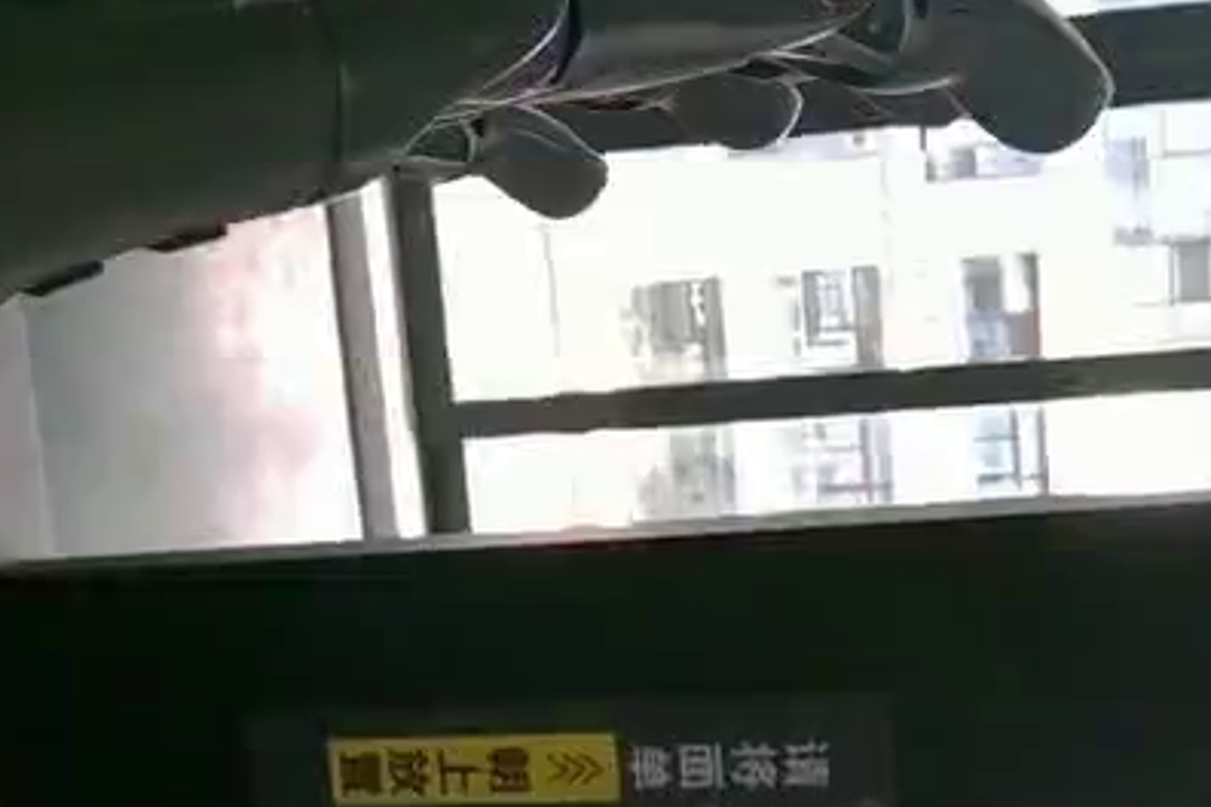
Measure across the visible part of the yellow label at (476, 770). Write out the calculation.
True span ~ 9.1 cm
Edge pixels: (328, 773), (619, 768)
Span in the image = sqrt((619 - 328)**2 + (773 - 768)**2) = 291 px
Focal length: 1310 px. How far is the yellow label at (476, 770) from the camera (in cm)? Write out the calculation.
Depth = focal length * true span / span in the image = 1310 * 9.1 / 291 = 41.0 cm
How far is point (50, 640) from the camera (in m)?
0.410
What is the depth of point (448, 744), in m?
0.397
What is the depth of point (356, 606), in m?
0.398
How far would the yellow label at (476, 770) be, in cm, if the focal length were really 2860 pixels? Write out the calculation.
Depth = focal length * true span / span in the image = 2860 * 9.1 / 291 = 89.4 cm
